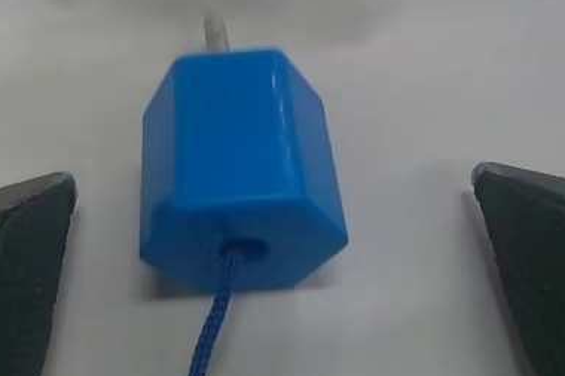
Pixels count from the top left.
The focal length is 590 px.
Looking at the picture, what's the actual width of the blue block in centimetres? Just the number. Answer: 3.0
